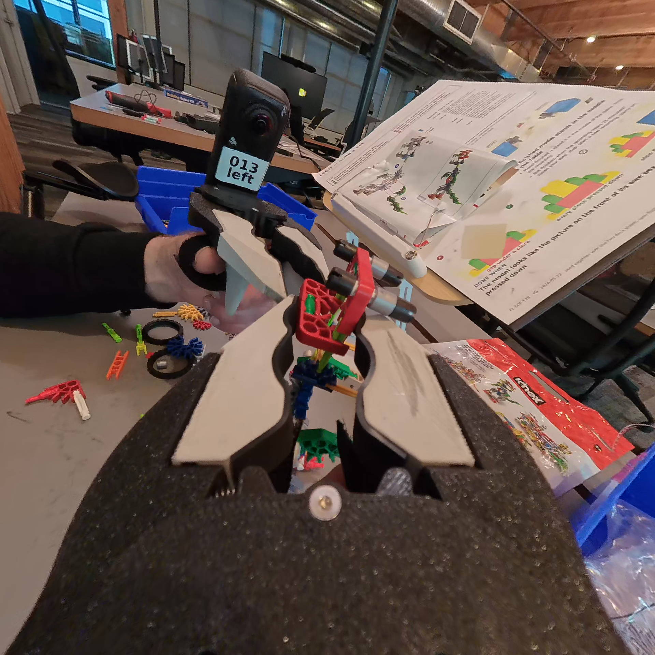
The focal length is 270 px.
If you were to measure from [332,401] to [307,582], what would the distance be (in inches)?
11.81

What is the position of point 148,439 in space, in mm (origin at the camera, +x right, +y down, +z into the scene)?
(-43, 27, 66)

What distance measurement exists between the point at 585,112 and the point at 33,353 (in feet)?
2.101

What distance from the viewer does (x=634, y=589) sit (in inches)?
7.56

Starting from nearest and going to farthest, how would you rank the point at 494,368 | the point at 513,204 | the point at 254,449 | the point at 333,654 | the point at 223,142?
the point at 333,654, the point at 254,449, the point at 223,142, the point at 513,204, the point at 494,368

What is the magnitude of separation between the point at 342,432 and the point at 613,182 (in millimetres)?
331

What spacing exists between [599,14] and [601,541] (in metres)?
7.157

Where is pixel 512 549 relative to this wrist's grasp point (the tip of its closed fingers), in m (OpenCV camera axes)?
(0.030, 0.052, -0.107)

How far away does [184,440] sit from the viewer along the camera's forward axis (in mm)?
66

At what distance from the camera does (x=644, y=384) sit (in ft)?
7.345

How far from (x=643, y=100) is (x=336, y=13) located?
7.148 m

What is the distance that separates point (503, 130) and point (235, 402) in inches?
17.84

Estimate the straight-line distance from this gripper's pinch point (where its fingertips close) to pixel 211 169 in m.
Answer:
0.172

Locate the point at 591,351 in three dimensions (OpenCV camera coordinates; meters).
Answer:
(0.999, 0.092, 1.039)

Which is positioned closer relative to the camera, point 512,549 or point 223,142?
point 512,549

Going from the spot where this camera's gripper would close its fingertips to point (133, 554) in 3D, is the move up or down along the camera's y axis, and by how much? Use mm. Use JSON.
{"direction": "down", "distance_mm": 52}

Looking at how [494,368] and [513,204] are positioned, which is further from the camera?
[494,368]

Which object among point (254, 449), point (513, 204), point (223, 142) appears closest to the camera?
point (254, 449)

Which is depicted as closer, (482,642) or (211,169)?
(482,642)

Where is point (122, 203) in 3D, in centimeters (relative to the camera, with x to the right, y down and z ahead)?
(-45.8, -27.8, 61.5)

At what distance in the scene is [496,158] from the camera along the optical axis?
0.968 feet

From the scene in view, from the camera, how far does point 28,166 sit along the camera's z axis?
2.346m

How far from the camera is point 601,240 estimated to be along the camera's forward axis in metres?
0.224

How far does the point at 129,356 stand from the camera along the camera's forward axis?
0.310 meters

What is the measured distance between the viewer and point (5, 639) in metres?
0.149

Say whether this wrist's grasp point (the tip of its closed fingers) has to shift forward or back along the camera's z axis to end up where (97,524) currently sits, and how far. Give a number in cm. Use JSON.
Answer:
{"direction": "back", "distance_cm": 10.1}

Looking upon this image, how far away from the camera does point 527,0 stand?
4.087 m
